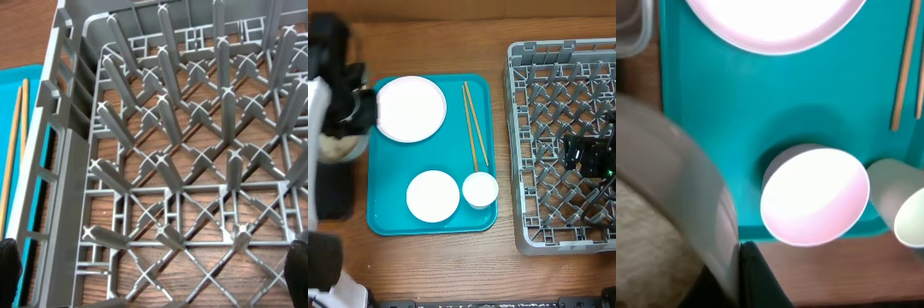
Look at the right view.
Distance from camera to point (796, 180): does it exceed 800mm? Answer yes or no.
no

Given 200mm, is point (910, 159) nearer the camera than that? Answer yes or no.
no

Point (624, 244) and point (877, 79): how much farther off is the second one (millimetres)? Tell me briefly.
214mm, approximately.

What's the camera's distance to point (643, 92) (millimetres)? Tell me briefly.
263mm.

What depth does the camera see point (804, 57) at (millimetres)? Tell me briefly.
Approximately 290mm.

